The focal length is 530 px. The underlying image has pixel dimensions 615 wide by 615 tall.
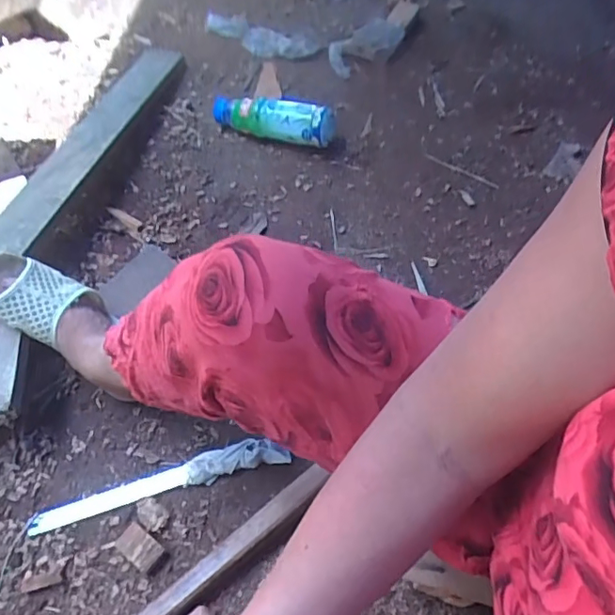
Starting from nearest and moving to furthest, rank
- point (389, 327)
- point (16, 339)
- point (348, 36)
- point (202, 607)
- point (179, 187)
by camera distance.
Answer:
point (389, 327) < point (202, 607) < point (16, 339) < point (179, 187) < point (348, 36)

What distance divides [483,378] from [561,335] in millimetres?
45

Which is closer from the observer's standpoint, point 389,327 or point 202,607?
point 389,327

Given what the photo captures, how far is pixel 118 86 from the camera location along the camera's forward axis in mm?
1046

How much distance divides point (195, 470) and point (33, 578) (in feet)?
0.66

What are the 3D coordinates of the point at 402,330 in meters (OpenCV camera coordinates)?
(0.058, 0.014, 0.328)

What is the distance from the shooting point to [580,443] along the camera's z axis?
0.22 m

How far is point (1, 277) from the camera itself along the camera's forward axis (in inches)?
24.90

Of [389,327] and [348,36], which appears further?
[348,36]

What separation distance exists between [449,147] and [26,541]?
33.47 inches

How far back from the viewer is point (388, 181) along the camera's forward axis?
0.86m

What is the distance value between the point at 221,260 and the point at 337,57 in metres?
0.87

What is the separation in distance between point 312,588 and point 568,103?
104.1cm

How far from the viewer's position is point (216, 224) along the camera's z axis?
0.85 m

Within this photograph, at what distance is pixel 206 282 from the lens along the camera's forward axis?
1.061 ft

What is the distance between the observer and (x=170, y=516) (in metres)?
0.60

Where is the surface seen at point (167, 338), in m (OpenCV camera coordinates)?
(-0.099, 0.022, 0.378)

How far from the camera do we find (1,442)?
2.103 ft

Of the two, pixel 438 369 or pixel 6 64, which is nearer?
pixel 438 369

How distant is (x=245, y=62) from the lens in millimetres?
1123

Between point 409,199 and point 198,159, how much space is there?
1.211ft

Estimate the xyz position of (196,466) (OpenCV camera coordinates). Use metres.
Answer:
(-0.129, 0.184, 0.619)

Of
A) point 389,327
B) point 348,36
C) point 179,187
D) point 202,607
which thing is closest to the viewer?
point 389,327
